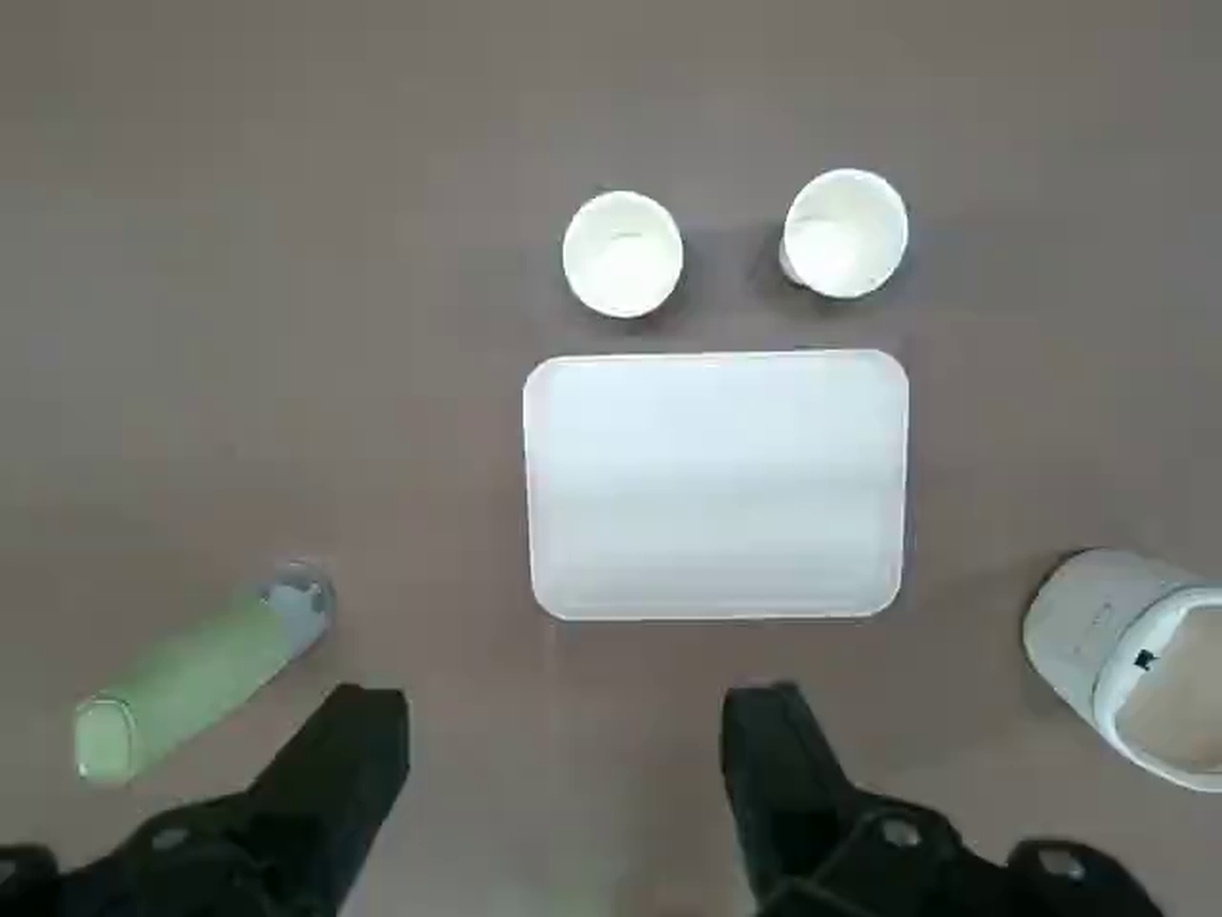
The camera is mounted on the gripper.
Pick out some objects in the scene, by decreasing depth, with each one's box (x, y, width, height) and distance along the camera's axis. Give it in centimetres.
white container: [523, 350, 386, 271]; 60.5 cm
white cup: [561, 191, 123, 128]; 51.4 cm
white cup: [779, 168, 130, 130]; 50.5 cm
green bottle: [74, 562, 262, 223]; 48.8 cm
white container: [1023, 550, 199, 243]; 48.0 cm

